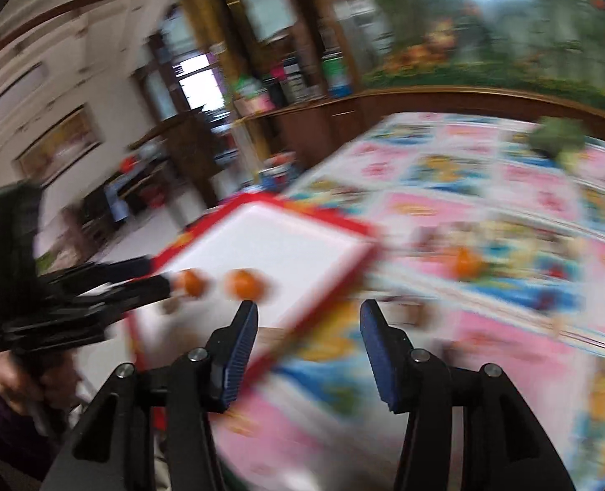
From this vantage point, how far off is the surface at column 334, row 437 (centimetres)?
~14 cm
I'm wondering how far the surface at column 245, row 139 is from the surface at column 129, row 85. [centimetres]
~359 cm
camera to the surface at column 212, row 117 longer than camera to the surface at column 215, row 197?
yes
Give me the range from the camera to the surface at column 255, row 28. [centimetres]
~161 cm
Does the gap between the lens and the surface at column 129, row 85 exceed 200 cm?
yes
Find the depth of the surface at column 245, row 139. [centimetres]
~205 cm
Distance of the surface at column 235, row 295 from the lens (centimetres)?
~23 cm
